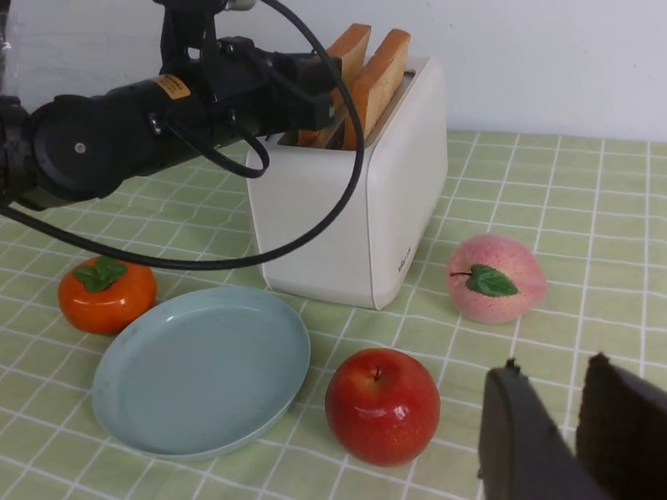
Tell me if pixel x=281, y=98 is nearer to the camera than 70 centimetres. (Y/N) Y.
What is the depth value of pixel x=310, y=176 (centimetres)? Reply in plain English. I'd estimate 48.8 centimetres.
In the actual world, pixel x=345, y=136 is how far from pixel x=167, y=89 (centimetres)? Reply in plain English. Looks like 15.6 centimetres.
